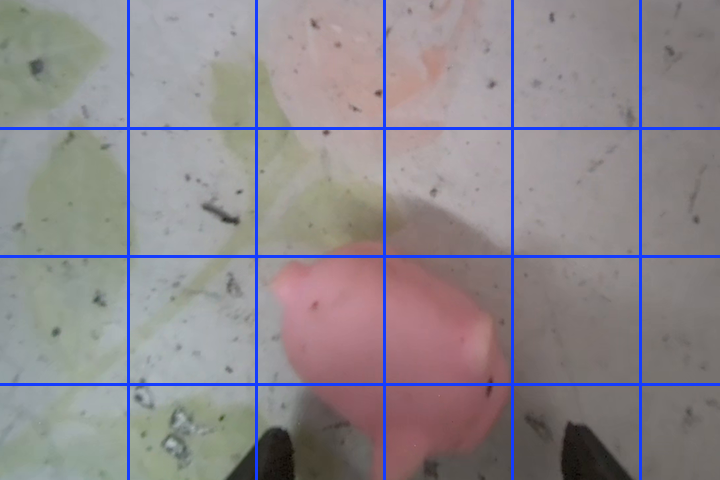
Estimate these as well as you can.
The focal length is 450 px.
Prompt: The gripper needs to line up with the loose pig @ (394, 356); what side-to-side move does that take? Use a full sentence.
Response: Taken left-right from the claw, the loose pig @ (394, 356) is located 0.005 meters to the left.

